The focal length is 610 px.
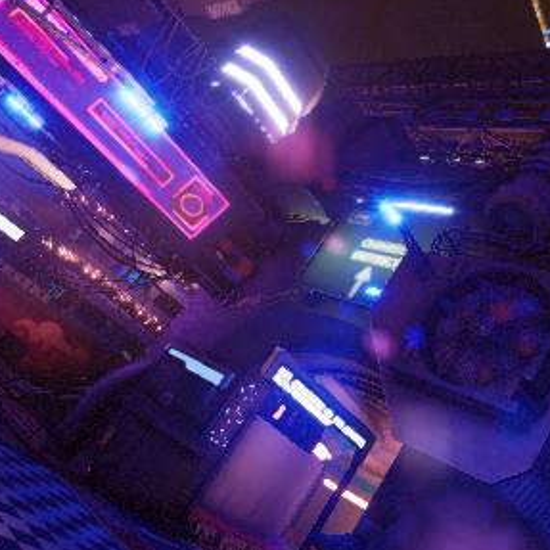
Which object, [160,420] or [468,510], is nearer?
[468,510]

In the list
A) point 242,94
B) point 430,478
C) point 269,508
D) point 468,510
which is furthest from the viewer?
point 242,94

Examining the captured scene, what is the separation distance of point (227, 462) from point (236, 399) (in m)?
4.08

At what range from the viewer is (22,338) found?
49975 mm

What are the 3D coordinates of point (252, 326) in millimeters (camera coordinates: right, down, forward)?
(-985, 2758, 32233)

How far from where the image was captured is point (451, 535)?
16851 millimetres

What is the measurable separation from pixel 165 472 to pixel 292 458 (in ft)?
35.1

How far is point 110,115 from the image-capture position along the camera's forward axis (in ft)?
88.7

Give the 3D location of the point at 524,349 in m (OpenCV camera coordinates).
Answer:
(6.37, 1.92, 14.83)

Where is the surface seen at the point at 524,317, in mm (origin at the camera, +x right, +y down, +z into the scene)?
(6688, 1150, 15578)

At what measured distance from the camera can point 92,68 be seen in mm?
26023

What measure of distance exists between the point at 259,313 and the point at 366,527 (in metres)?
13.5

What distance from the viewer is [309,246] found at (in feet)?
108

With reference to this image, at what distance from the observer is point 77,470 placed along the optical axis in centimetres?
2880

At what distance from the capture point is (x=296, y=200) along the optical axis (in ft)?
97.7

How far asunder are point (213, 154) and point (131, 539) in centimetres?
1700

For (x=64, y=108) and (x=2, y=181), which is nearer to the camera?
(x=64, y=108)

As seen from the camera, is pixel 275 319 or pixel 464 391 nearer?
pixel 464 391

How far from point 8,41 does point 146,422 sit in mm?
17396

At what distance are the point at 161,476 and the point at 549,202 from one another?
2242cm

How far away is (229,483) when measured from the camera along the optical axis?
3564cm

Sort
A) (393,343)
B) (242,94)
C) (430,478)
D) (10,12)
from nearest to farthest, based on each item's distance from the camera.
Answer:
(393,343)
(430,478)
(10,12)
(242,94)

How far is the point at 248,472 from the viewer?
3658 centimetres
